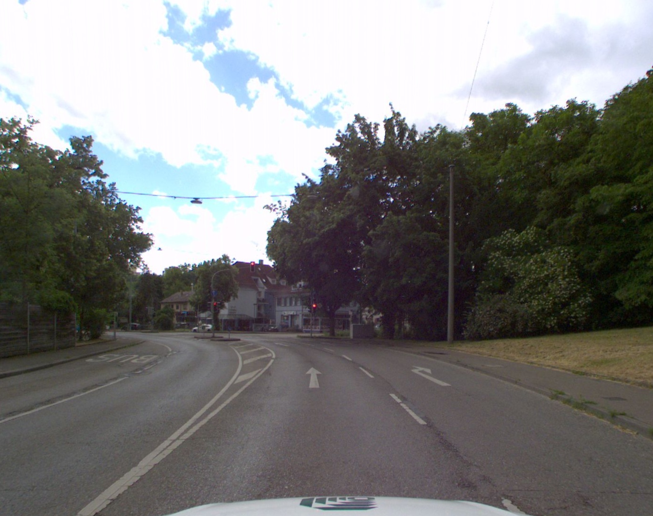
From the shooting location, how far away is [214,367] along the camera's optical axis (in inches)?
613

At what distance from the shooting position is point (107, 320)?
33.8m

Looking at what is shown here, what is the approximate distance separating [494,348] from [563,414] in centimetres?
1280

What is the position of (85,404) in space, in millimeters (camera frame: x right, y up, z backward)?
(-4757, -2852, -8767)

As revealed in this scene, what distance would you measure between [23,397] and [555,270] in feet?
80.4

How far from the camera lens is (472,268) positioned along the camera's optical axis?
2781cm

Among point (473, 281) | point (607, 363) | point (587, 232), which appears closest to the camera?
point (607, 363)

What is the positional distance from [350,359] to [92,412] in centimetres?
1199

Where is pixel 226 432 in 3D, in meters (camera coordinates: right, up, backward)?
(-1.39, -2.39, -6.11)

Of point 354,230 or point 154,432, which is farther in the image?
point 354,230

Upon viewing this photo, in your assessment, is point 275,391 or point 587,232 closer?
point 275,391

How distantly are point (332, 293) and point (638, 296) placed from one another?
2449cm

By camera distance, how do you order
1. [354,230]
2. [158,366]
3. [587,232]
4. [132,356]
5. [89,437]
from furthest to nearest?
[354,230]
[587,232]
[132,356]
[158,366]
[89,437]

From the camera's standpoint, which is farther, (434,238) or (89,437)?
(434,238)

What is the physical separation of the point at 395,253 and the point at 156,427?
21.8m

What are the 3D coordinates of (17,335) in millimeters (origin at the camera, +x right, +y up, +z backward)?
(-11759, -2955, -17296)

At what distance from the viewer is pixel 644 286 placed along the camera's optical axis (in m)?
20.8

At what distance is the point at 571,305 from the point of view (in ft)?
78.4

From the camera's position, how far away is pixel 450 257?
1013 inches

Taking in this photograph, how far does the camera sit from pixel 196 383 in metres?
11.5

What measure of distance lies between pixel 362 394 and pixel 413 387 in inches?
60.2

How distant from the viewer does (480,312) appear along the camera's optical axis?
80.3 ft

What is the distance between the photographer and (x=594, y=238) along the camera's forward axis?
84.0ft
